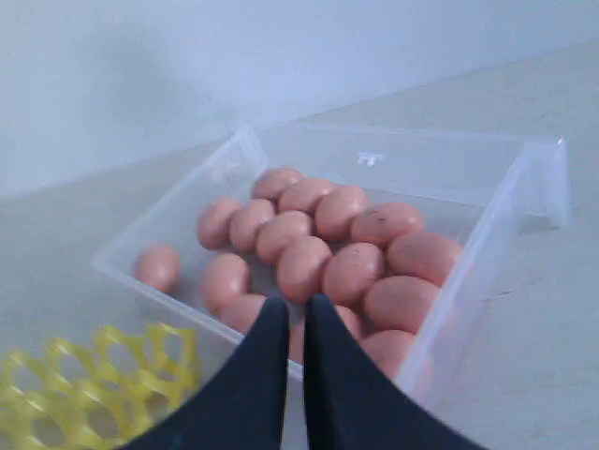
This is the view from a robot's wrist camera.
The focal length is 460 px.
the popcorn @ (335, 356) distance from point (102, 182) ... can't see any popcorn
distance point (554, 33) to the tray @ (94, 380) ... 25.7 inches
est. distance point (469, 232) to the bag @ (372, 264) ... not in this picture
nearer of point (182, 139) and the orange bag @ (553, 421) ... not found
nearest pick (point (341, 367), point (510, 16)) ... point (341, 367)
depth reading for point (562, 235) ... 13.7 inches
